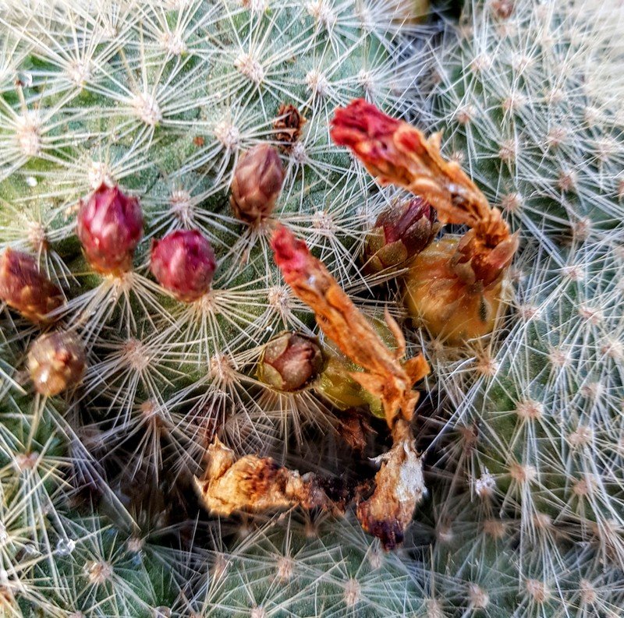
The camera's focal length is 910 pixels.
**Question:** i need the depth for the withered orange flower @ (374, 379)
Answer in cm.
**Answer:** 11cm.

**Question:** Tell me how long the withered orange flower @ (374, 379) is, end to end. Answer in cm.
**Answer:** Somewhere around 4cm.

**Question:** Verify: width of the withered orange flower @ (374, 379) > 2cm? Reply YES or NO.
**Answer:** NO

